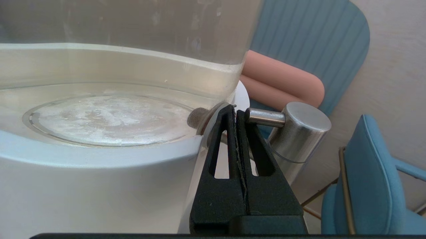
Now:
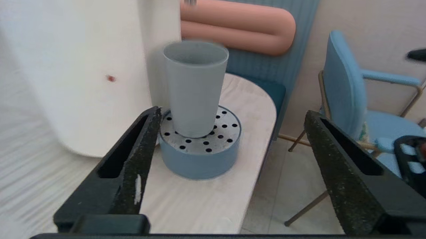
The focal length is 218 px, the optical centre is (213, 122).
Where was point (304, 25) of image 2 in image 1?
[333, 96]
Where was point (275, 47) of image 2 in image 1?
hidden
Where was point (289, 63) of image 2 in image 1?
hidden
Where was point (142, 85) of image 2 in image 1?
out of view
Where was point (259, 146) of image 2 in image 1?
out of view
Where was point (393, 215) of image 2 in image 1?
on the gripper
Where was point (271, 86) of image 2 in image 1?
hidden
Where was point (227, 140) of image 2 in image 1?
out of view
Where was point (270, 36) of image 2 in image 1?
[296, 99]
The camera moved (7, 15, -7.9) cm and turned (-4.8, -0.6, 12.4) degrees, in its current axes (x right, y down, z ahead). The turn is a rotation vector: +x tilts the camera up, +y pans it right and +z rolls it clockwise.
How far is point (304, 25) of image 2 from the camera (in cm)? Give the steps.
In image 1: (333, 96)
Lens distortion: small
Corrected for the turn = (333, 96) rotated by (4.8, 0.6, -12.4) degrees = (328, 51)
Parallax in y = 51 - 25 = 26 px
Pixels from centre = 51 - 122 = -71 px
Depth = (focal length * move down - pixels from centre * move ahead) / parallax = (218 * 15 - (-71) * (-7.9)) / 26 = (3270 - 560.9) / 26 = 2709.1 / 26 = 104.2 cm
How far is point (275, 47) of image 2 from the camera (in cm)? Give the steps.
In image 1: hidden, so can't triangulate
Estimated depth: about 108.1 cm
